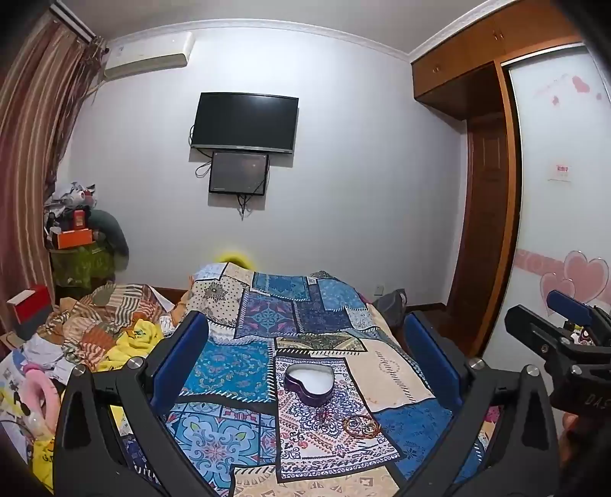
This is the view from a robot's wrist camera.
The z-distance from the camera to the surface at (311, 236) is 1.75 m.
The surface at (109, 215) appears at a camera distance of 1.24 m.
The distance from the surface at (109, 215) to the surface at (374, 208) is 2.05 m.
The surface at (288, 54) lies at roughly 1.42 m from the camera.
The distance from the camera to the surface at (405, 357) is 0.54 m.
